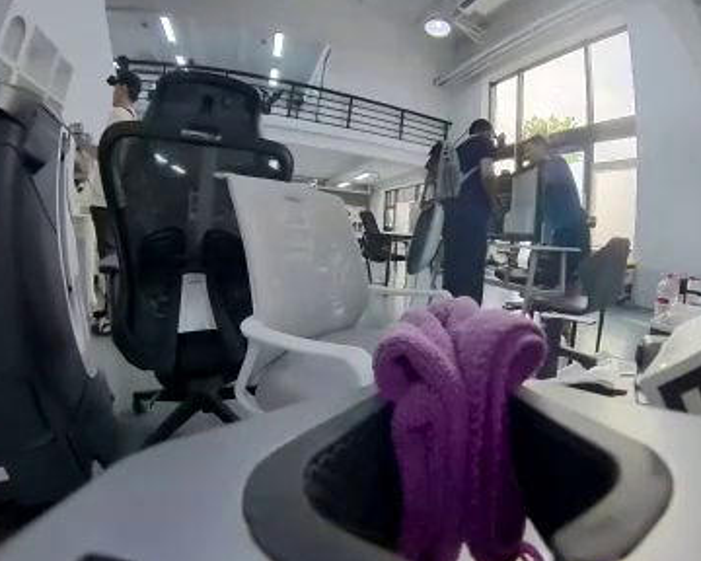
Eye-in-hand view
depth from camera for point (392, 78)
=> Its depth is about 538.2 cm.
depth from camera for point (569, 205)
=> Its depth is about 168.7 cm.
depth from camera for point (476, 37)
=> Its depth is about 413.8 cm.
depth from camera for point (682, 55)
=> Its depth is about 141.4 cm.
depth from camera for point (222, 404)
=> Its depth is about 104.6 cm.
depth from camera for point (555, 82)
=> Its depth is about 353.0 cm.
